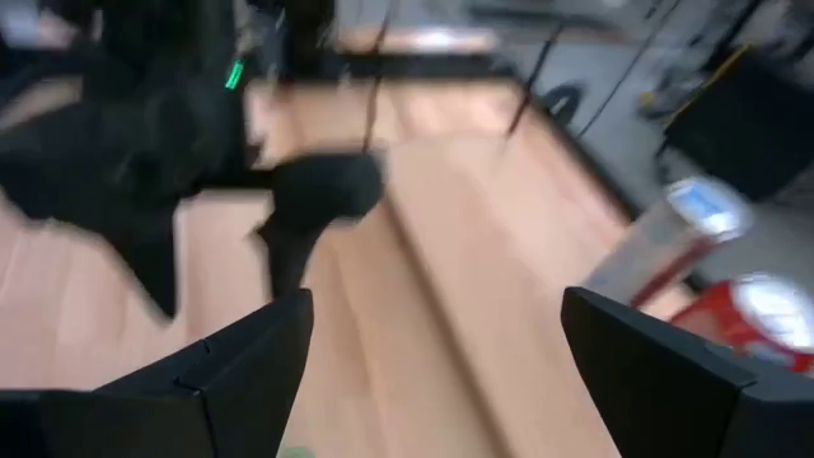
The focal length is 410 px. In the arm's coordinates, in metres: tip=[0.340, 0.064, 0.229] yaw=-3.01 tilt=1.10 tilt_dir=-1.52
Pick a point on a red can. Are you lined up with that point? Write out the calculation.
Red can: at (751, 313)
Going straight down, the gripper lands: below the image
Offset right in the image ≈ 0.212 m
Offset up in the image ≈ 0.068 m
Image right, in the arm's axes = (cos(yaw), sin(yaw)) = (cos(-3.01), sin(-3.01)) = (-0.991, -0.131)
Image up, in the arm's axes = (-sin(yaw), cos(yaw)) = (0.131, -0.991)
Move = offset right × image right + offset up × image up = 0.212 × (-0.991, -0.131) + 0.068 × (0.131, -0.991) = (-0.201, -0.095) m
Goal = tip + move = (0.340, 0.064) + (-0.201, -0.095) = (0.139, -0.031) m
Distance to move = √((-0.201)² + (-0.095)²) = 0.222 m
Lined up (within 0.02 m)? 0.222 ≥ 0.02, so no
